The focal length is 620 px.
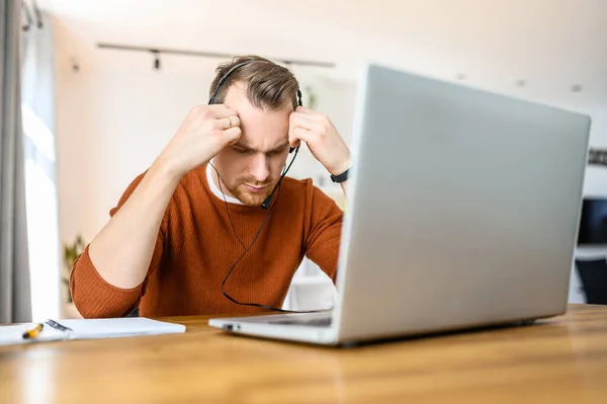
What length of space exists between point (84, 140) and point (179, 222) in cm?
480

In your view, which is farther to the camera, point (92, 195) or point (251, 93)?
point (92, 195)

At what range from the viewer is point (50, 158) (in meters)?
4.69

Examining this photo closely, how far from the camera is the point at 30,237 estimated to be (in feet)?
14.2

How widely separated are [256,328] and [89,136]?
18.1ft

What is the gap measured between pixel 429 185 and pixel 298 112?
2.05 feet

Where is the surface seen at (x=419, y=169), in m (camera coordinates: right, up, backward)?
(0.13, 0.04, -0.68)

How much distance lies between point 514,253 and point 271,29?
430cm

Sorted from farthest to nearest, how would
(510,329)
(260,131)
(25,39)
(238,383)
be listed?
(25,39)
(260,131)
(510,329)
(238,383)

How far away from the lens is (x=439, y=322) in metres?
0.74

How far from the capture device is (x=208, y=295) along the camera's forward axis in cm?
141

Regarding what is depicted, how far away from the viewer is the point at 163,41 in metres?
5.07

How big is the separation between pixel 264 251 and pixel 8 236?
1.93m

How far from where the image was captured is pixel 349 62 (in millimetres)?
5766

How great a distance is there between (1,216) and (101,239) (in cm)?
217

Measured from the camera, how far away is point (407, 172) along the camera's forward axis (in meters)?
0.66

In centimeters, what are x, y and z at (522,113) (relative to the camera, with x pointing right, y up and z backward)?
(28, 11, -79)

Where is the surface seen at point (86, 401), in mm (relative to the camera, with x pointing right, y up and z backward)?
(-171, -157, -486)

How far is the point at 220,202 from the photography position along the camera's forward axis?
1.50 m

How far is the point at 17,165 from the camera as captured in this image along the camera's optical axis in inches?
124

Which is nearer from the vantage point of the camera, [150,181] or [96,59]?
[150,181]

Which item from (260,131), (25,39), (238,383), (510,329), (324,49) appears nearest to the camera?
(238,383)

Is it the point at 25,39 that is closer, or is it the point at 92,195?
the point at 25,39
